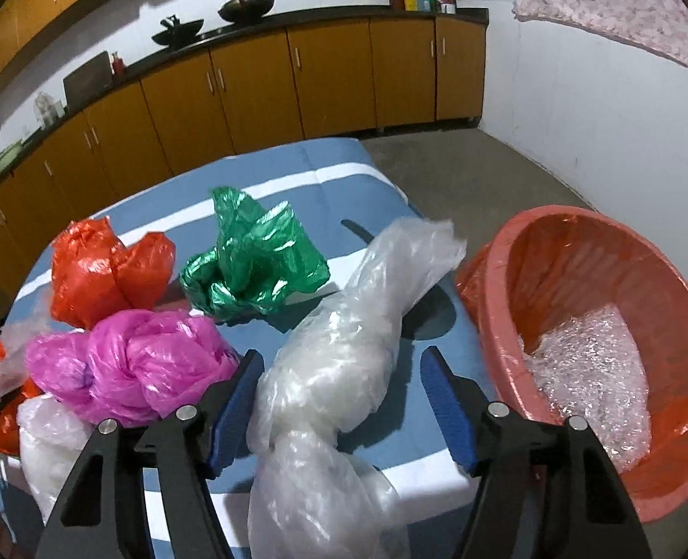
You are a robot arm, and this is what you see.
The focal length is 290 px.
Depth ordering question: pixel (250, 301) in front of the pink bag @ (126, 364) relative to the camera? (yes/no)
No.
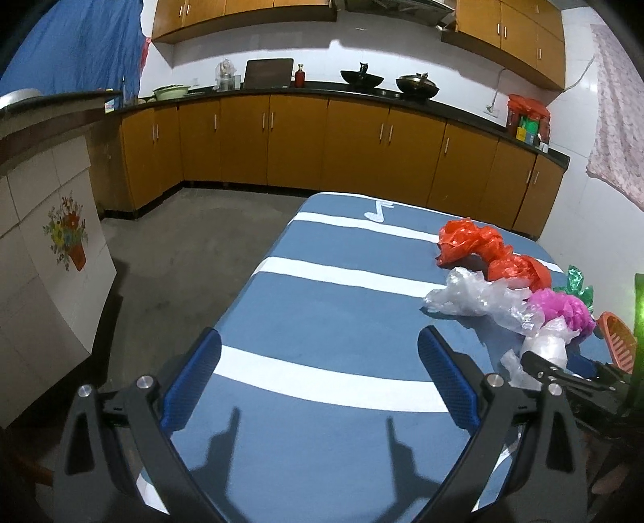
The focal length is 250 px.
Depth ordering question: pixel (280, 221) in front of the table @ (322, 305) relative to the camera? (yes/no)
No.
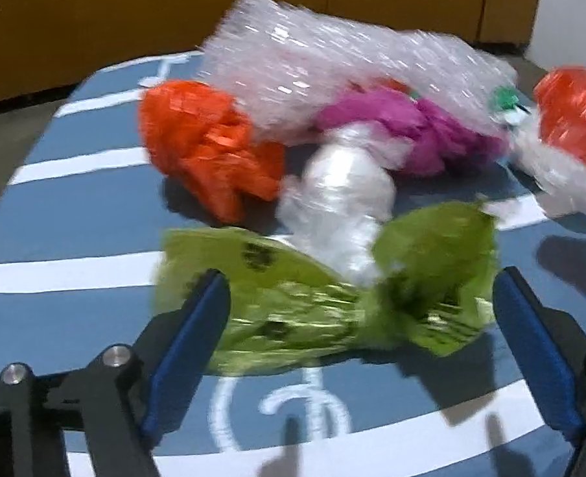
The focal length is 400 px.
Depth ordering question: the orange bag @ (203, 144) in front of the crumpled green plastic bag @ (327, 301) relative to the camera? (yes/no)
No.
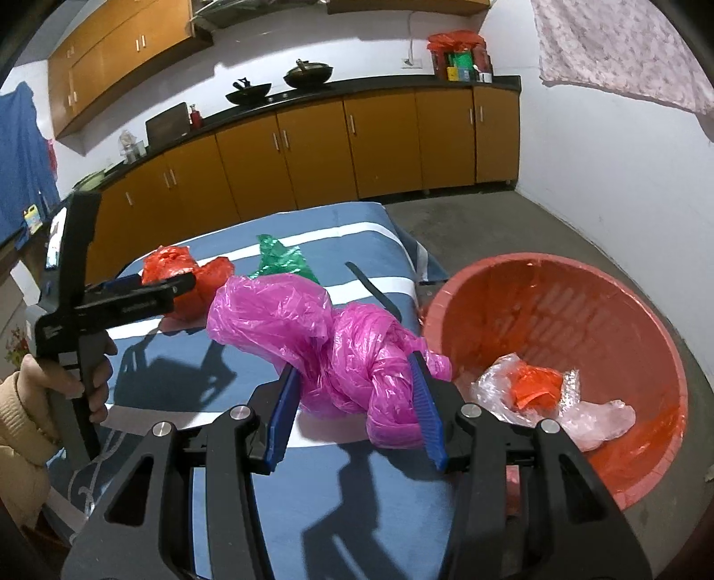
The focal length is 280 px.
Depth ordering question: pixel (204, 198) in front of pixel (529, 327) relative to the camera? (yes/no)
No.
